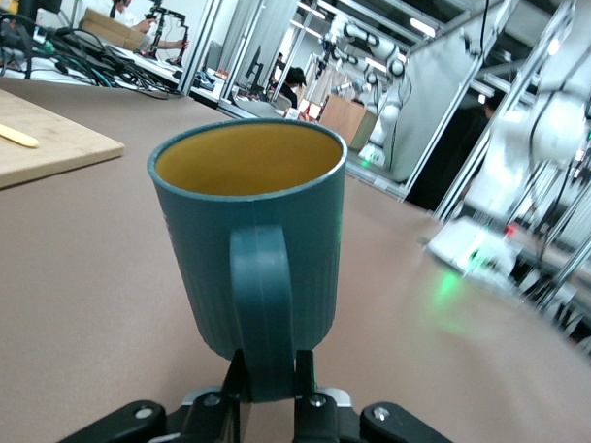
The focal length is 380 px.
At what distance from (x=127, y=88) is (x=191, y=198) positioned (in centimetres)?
116.5

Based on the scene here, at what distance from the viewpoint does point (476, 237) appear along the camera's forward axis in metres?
0.87

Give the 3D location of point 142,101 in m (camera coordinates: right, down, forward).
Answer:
(-0.425, -0.334, 1.048)

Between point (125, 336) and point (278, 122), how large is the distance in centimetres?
18.1

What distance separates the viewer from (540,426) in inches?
15.48

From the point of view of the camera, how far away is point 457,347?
0.49m

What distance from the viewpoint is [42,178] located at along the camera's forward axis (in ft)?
1.32

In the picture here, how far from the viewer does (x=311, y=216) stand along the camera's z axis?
133 millimetres

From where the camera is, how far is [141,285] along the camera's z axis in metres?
0.31

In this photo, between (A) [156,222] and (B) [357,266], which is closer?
(A) [156,222]

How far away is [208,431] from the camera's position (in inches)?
3.83

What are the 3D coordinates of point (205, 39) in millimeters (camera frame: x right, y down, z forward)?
(-346, -700, 1453)

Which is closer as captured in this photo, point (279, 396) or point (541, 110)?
point (279, 396)

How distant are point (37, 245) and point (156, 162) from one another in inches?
8.75

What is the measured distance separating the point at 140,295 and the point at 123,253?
62 mm

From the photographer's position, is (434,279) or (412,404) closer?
(412,404)

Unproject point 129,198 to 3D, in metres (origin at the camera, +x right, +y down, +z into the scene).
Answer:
(-0.201, -0.028, 0.456)

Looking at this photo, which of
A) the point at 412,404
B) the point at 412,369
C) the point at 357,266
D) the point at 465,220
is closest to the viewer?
the point at 412,404

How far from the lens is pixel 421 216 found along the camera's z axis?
4.797 ft

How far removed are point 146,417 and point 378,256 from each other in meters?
0.63

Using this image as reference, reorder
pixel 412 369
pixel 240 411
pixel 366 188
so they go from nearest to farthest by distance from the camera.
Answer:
1. pixel 240 411
2. pixel 412 369
3. pixel 366 188

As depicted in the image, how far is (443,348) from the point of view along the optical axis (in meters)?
0.46

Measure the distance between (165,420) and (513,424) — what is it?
1.302 ft
